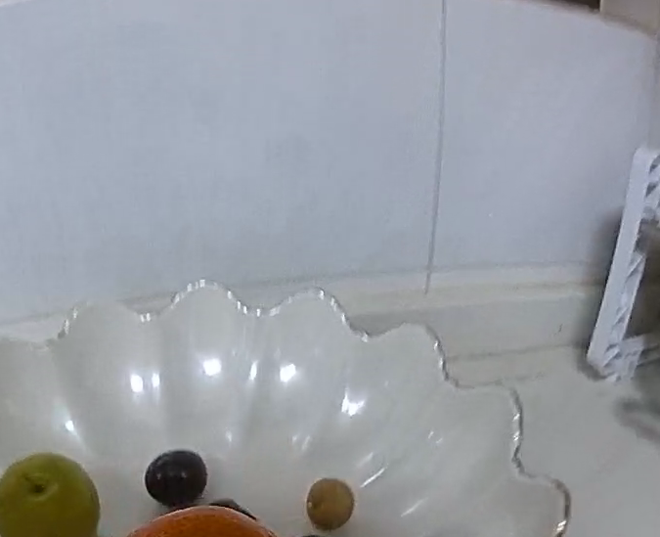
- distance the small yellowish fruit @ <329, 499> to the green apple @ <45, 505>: 0.124 m
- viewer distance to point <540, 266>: 0.428 m
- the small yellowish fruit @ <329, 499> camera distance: 0.253 m
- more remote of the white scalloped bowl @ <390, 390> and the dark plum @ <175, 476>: the white scalloped bowl
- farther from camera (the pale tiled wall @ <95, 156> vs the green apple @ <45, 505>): the pale tiled wall
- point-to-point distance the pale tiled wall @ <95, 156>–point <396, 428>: 0.208 m
